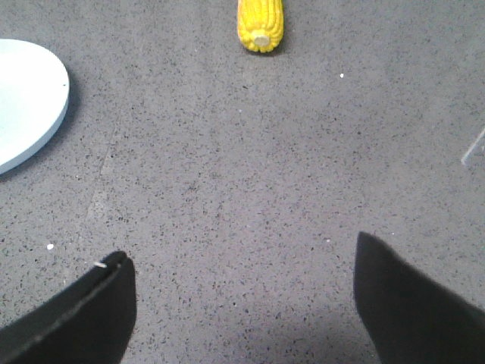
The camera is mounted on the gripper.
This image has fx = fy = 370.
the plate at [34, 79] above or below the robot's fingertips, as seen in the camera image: Above
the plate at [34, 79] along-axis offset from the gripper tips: 31 cm
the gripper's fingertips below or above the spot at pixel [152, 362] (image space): Above
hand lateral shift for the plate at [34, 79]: Left 22 cm
